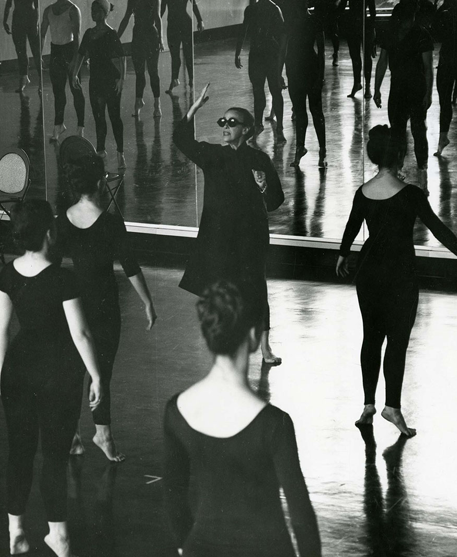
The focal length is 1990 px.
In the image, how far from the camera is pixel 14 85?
9.95m

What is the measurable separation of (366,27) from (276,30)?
1.23 ft

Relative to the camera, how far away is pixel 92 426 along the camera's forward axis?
22.6 ft

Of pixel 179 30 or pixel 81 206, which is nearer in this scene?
pixel 81 206

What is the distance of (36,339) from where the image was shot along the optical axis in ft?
19.4

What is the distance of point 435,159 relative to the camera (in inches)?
332

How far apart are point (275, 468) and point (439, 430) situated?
9.81ft

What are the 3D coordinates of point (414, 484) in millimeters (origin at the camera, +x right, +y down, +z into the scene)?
(567, 628, 6062)

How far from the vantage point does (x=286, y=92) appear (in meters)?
7.87

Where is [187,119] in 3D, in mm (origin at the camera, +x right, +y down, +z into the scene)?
(-127, -493, 6148)

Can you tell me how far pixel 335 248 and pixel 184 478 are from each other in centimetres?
548

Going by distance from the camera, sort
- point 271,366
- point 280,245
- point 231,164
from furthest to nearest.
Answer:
point 280,245 → point 271,366 → point 231,164

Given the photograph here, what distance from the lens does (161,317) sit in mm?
7746

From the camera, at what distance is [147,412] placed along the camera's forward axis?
7.25 metres

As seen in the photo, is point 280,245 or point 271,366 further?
point 280,245

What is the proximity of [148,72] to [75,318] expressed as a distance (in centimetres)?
272

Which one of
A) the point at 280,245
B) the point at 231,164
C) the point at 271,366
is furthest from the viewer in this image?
the point at 280,245

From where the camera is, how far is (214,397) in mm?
3973

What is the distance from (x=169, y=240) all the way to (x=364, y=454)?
2.19 metres

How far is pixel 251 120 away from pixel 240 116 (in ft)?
1.79

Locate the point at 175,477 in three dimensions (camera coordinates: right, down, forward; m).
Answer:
(-0.10, 0.38, 3.80)

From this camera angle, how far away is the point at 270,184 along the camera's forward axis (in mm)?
6281

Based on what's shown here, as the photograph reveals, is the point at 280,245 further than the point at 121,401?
Yes
